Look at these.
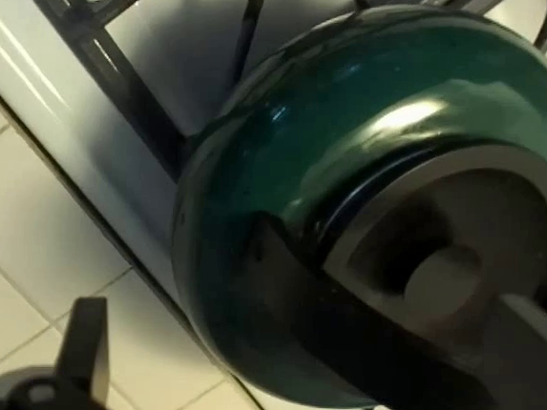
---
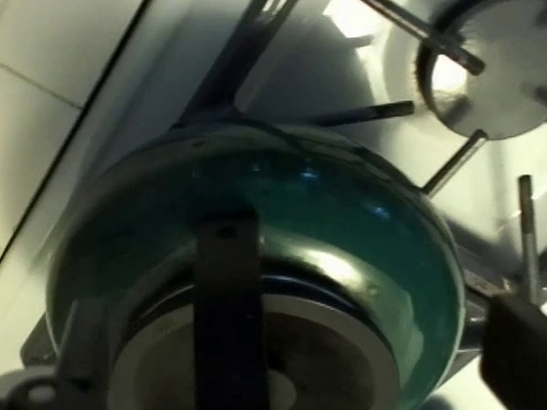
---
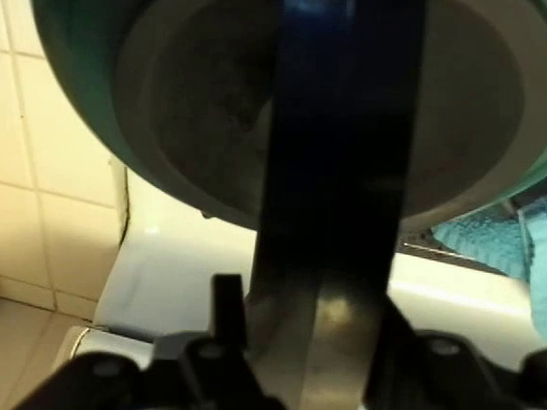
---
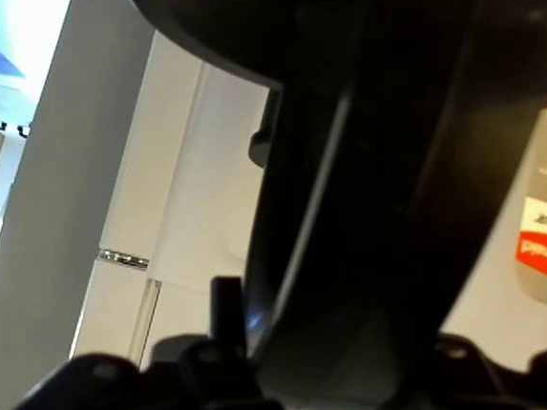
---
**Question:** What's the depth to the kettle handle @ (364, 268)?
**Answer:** 0.118 metres

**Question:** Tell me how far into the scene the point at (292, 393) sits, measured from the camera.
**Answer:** 0.133 metres

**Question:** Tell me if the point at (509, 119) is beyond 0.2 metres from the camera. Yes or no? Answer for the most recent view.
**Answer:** no

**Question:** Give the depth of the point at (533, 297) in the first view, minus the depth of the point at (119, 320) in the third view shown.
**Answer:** -0.124 metres

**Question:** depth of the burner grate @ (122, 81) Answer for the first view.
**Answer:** 0.355 metres

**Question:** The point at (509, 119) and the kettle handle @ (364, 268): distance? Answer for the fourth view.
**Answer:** 0.031 metres

